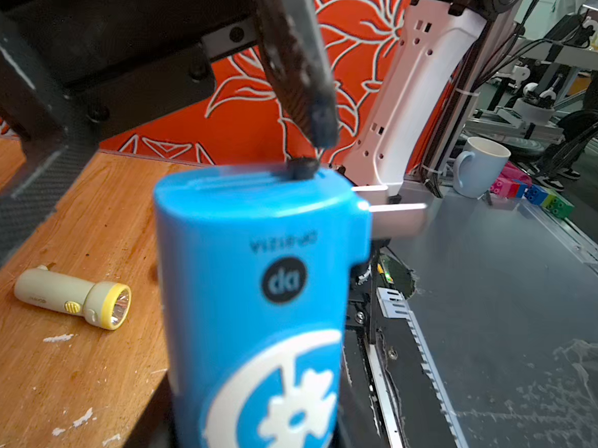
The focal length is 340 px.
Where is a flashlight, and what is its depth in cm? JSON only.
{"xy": [49, 290], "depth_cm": 37.5}
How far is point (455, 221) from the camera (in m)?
0.658
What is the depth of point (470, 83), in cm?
64.3
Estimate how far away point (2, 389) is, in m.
0.319
